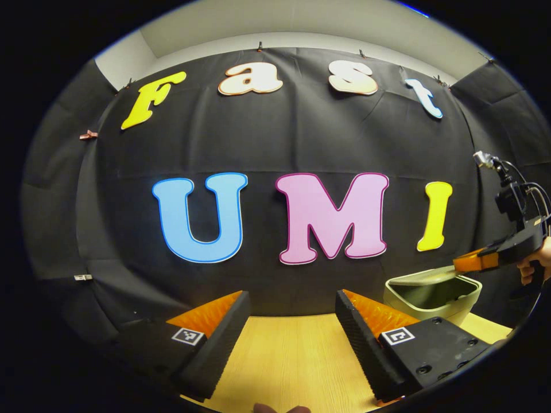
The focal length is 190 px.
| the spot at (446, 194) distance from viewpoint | 48 cm |
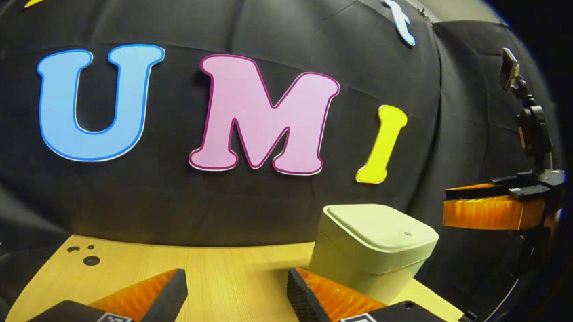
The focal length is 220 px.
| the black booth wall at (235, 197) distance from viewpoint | 54 cm |
